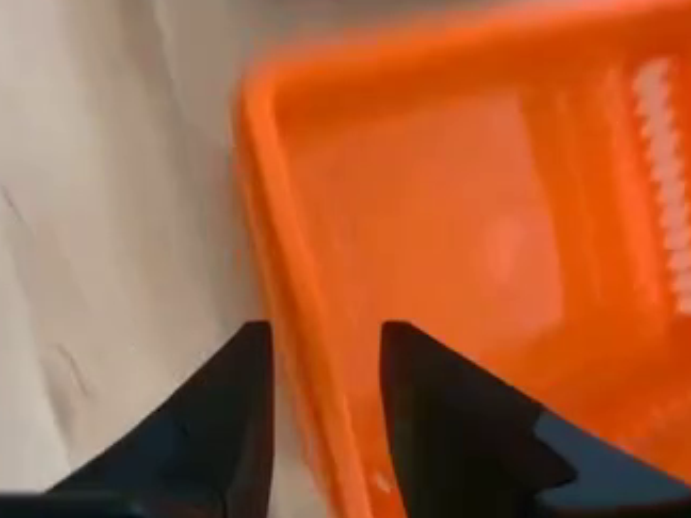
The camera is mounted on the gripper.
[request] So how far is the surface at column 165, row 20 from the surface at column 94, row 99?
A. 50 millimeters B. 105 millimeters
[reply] A.
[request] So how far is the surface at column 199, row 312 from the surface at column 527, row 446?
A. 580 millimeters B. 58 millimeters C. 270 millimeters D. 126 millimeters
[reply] C.
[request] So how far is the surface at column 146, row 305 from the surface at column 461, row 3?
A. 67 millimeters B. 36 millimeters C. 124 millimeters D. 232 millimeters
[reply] D.
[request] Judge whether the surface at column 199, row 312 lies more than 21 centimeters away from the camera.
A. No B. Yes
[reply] B.
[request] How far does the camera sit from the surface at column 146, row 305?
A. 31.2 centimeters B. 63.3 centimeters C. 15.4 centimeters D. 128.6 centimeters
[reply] A.
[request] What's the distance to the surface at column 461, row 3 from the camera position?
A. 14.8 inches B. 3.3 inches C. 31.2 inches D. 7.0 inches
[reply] A.
